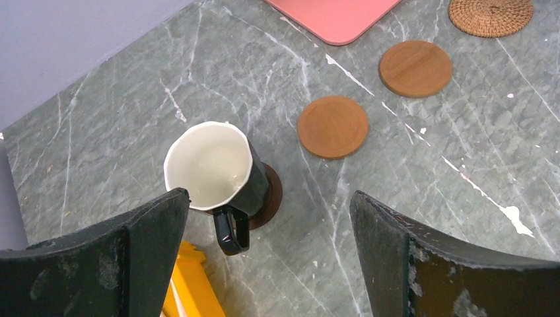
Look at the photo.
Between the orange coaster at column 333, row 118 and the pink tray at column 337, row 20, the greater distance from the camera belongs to the pink tray.
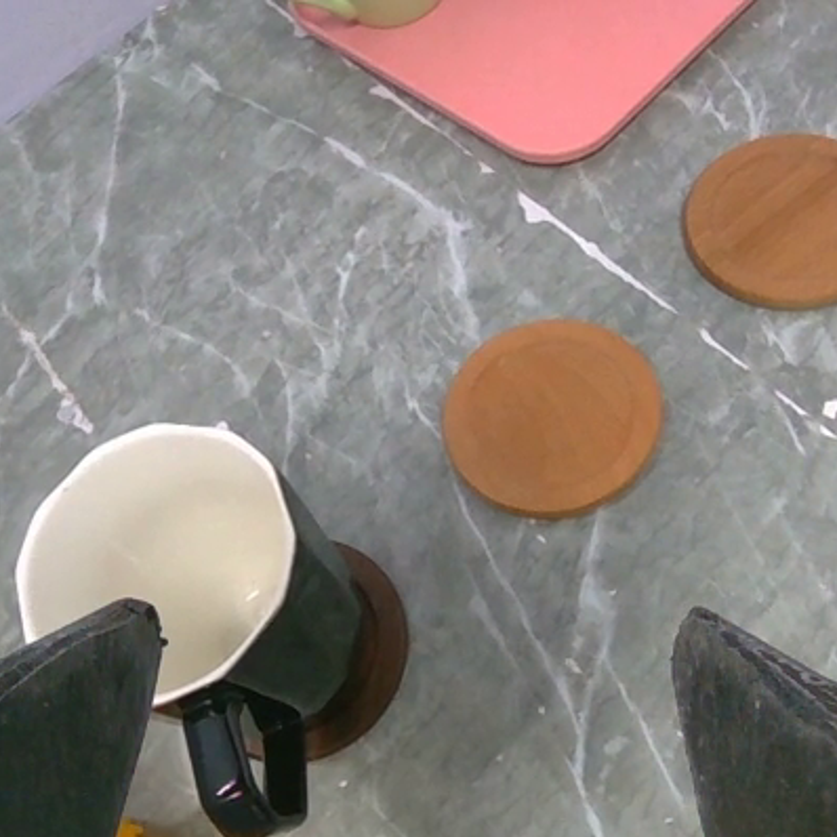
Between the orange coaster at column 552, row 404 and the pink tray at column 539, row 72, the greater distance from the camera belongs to the pink tray.
